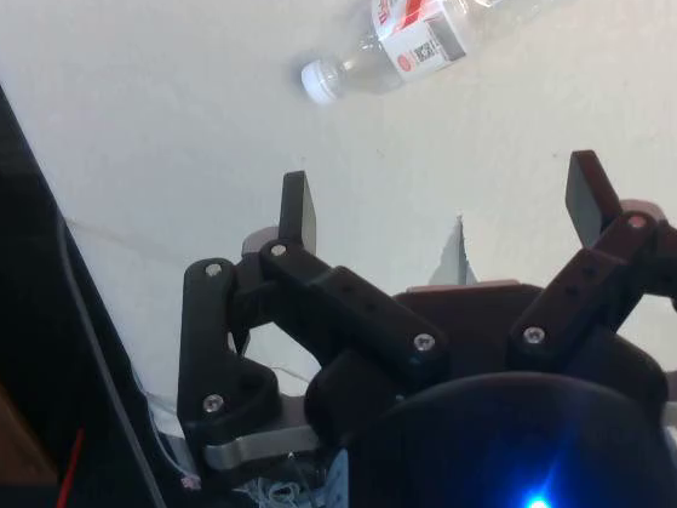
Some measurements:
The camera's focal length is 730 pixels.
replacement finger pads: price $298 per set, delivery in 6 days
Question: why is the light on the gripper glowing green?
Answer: it's not green, it's glowing blue

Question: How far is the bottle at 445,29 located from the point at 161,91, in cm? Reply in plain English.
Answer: roughly 24.5 centimeters

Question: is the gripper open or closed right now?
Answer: the gripper is open, with its two fingers spread wide apart.

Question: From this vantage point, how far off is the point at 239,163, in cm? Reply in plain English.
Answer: Approximately 66.3 centimeters.

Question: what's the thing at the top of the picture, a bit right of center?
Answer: a clear plastic bottle

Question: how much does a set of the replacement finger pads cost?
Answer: a set of the replacement finger pads costs $298.

